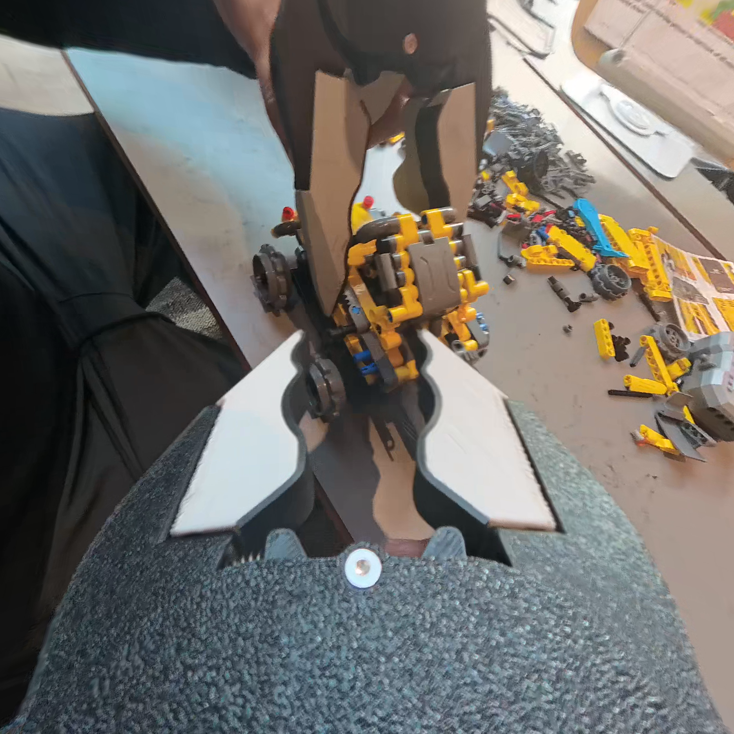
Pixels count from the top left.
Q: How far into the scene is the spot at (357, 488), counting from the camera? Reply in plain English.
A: The camera sees the spot at (357, 488) at a depth of 0.189 m.
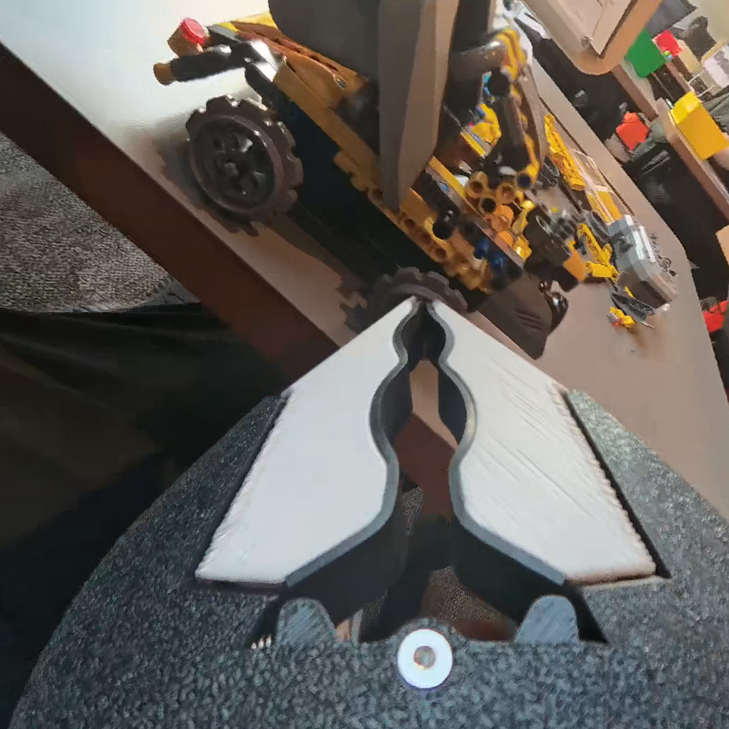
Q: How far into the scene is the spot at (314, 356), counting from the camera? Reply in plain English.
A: The camera sees the spot at (314, 356) at a depth of 0.187 m.
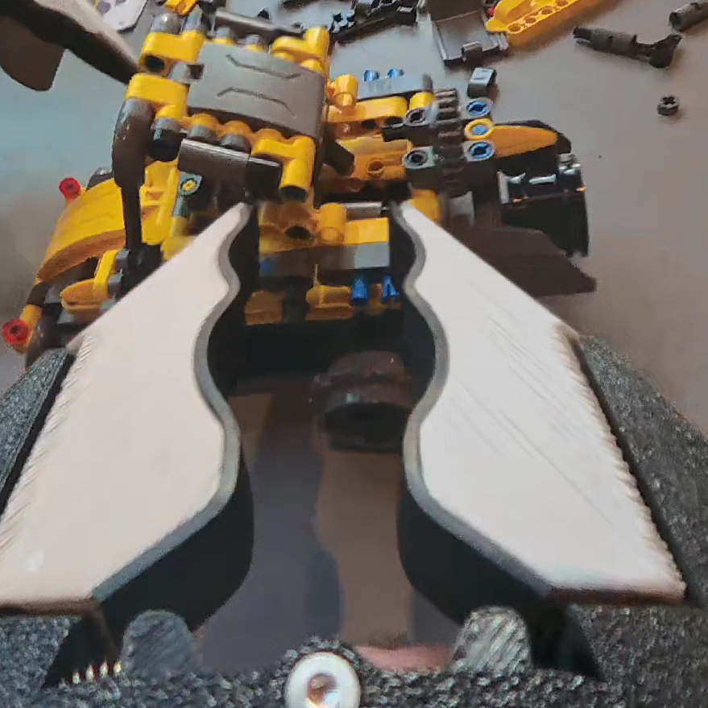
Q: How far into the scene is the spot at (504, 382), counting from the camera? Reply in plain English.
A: The camera sees the spot at (504, 382) at a depth of 0.090 m.
